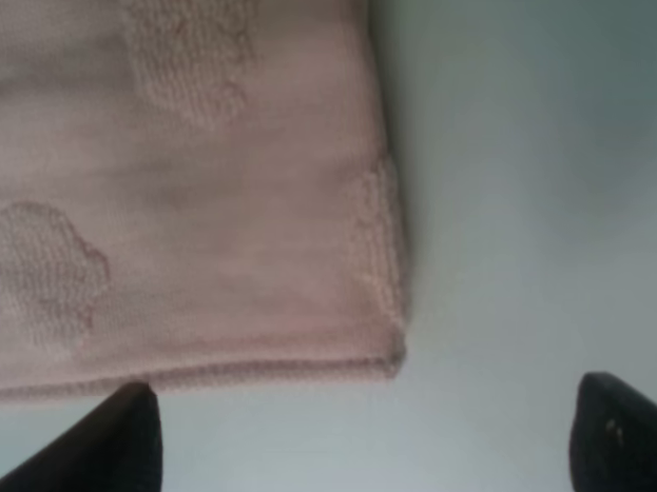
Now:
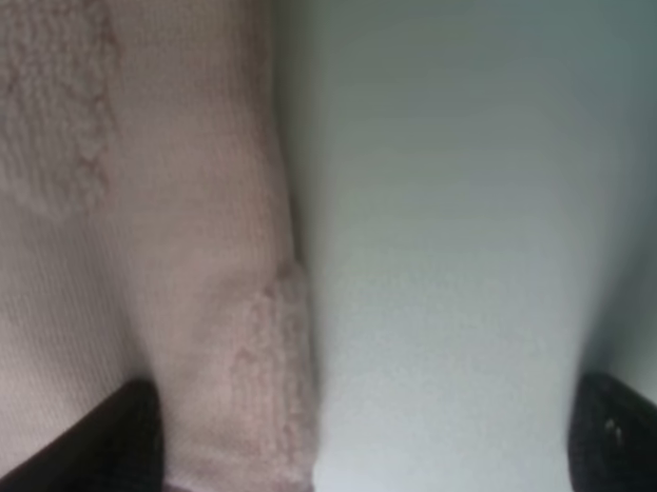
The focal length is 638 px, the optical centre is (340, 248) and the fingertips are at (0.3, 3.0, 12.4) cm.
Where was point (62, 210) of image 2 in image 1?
[215, 121]
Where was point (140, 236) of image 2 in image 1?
[273, 136]
